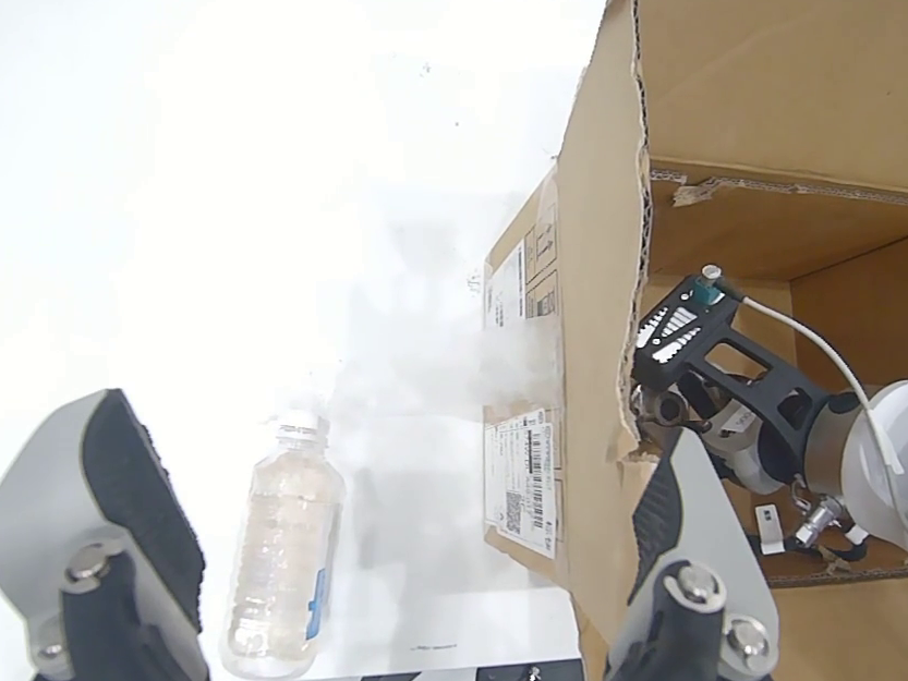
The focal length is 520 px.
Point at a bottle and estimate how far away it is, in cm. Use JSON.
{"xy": [279, 588], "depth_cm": 34.6}
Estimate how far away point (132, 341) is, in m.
0.398
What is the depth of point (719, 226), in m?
0.360
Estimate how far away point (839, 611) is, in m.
0.273
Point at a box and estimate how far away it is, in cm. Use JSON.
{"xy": [802, 101], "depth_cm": 27.0}
